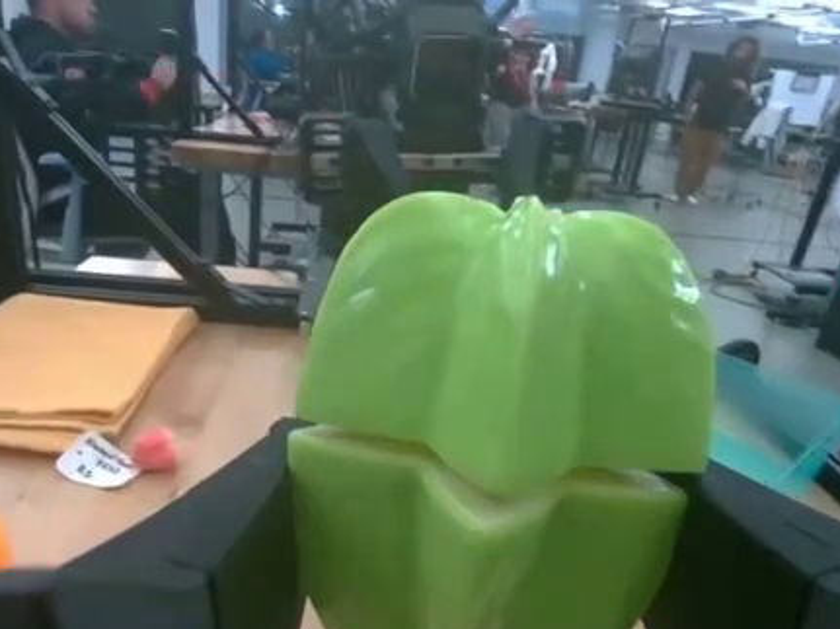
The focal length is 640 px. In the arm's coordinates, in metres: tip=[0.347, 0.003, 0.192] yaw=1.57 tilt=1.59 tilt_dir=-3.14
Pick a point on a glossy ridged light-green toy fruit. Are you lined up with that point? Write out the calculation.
Glossy ridged light-green toy fruit: at (509, 386)
Where the gripper would land if lowered vertically: below the picture
Offset right in the picture ≈ 0.001 m
Offset up in the picture ≈ -0.029 m, ignoring height (the point only appears above the landing spot because of the viewpoint)
Picture right, in the arm's axes = (cos(yaw), sin(yaw)) = (cos(1.57), sin(1.57)) = (0.001, 1.000)
Picture up, in the arm's axes = (-sin(yaw), cos(yaw)) = (-1.000, 0.001)
Move = offset right × picture right + offset up × picture up = 0.001 × (0.001, 1.000) + (-0.029) × (-1.000, 0.001) = (0.029, 0.001) m
New position = tip + move = (0.347, 0.003) + (0.029, 0.001) = (0.376, 0.004) m
Distance to move = √(0.029² + 0.001²) = 0.029 m
Lined up (within 0.02 m)? 0.029 ≥ 0.02, so no
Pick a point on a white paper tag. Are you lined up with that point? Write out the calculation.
White paper tag: at (92, 464)
Where the gripper would land if lowered vertically: below the picture
Offset right in the picture ≈ -0.188 m
Offset up in the picture ≈ 0.270 m
Picture right, in the arm's axes = (cos(yaw), sin(yaw)) = (cos(1.57), sin(1.57)) = (0.001, 1.000)
Picture up, in the arm's axes = (-sin(yaw), cos(yaw)) = (-1.000, 0.001)
Move = offset right × picture right + offset up × picture up = -0.188 × (0.001, 1.000) + 0.270 × (-1.000, 0.001) = (-0.270, -0.188) m
New position = tip + move = (0.347, 0.003) + (-0.270, -0.188) = (0.077, -0.185) m
Distance to move = √((-0.270)² + (-0.188)²) = 0.329 m
Lined up (within 0.02 m)? 0.329 ≥ 0.02, so no
